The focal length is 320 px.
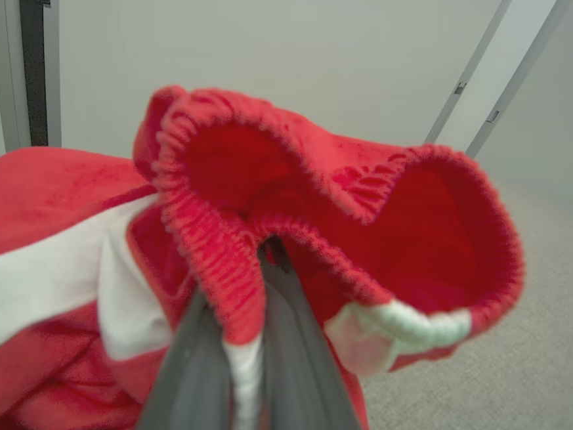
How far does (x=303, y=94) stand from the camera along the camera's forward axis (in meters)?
0.69

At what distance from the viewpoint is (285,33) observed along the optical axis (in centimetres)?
57.9

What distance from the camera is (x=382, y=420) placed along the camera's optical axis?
0.17 m

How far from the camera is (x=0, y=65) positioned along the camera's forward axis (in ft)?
1.18

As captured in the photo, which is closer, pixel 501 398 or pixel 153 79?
pixel 501 398

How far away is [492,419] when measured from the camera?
19.4 cm

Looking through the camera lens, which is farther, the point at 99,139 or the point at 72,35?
the point at 99,139

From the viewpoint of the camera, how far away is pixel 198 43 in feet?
1.63

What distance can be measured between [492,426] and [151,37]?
56.2cm

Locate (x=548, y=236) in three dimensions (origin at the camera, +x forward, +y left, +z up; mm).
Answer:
(454, -346, -28)

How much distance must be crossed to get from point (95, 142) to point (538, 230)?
665 millimetres

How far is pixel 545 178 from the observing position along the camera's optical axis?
0.80 m

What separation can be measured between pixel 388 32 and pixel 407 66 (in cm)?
13.5

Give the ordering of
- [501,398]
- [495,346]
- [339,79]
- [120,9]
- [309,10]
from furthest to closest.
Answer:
[339,79], [309,10], [120,9], [495,346], [501,398]

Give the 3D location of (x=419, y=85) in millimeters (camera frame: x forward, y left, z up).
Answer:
(902, -359, 353)

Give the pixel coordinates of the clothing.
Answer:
[31,236]

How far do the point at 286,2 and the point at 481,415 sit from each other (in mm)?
606

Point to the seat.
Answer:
[556,341]

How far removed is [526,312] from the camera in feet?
0.95
